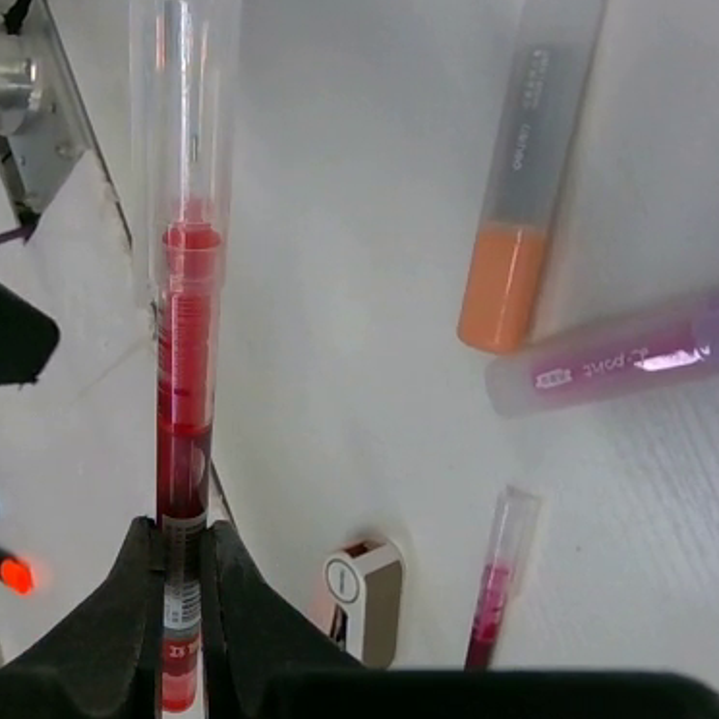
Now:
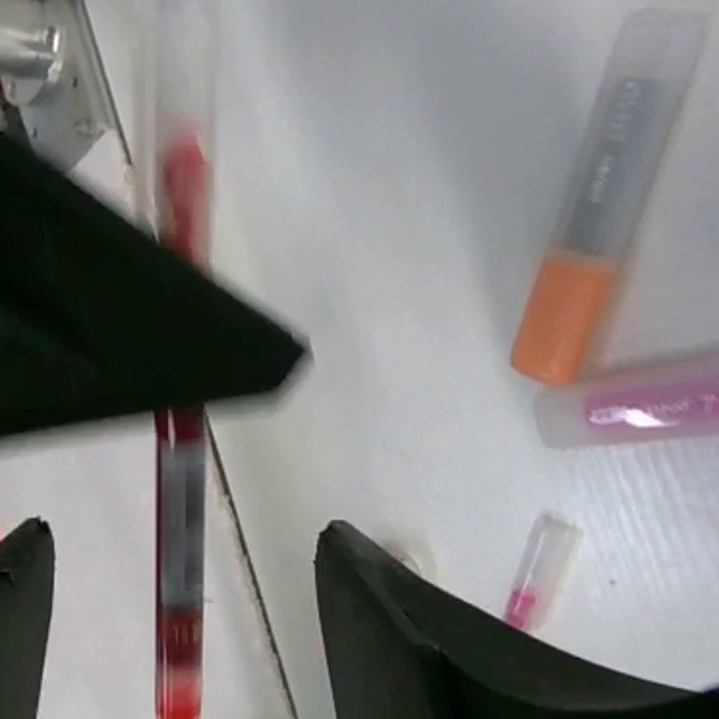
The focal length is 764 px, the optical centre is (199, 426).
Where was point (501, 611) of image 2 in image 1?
[476, 586]
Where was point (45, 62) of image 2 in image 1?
[25, 92]
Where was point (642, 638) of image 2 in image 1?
[611, 603]
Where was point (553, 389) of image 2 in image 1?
[500, 358]
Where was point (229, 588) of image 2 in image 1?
hidden
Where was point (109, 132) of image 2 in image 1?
[87, 152]
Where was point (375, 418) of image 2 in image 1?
[346, 405]
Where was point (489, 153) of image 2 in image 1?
[423, 135]
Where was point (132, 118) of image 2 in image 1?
[107, 139]
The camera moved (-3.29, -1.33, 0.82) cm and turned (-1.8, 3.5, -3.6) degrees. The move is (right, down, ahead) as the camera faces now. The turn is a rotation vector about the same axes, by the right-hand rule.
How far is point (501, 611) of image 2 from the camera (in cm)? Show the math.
Same point in image 1: (476, 586)
Lens distortion: small
Without the rotation = (476, 586) rotated by (1.8, -3.5, 3.6) degrees = (413, 573)
Disparity in x = 413 - 501 = -88 px
Pixels from centre = 413 - 199 = 214 px
Depth = (focal length * move right - pixels from centre * move ahead) / disparity = (764 * (-3.29) - 214 * 0.82) / (-88) = (-2513.56 - 175.48) / (-88) = -2689.04 / (-88) = 30.6 cm
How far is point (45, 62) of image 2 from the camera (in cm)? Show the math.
Same point in image 1: (25, 92)
Lens distortion: small
Without the rotation = (25, 92) rotated by (1.8, -3.5, 3.6) degrees = (-5, 45)
Disparity in x = -5 - 45 = -50 px
Pixels from centre = -5 - 199 = -204 px
Depth = (focal length * move right - pixels from centre * move ahead) / disparity = (764 * (-3.29) - (-204) * 0.82) / (-50) = (-2513.56 - (-167.28)) / (-50) = -2346.28 / (-50) = 46.9 cm
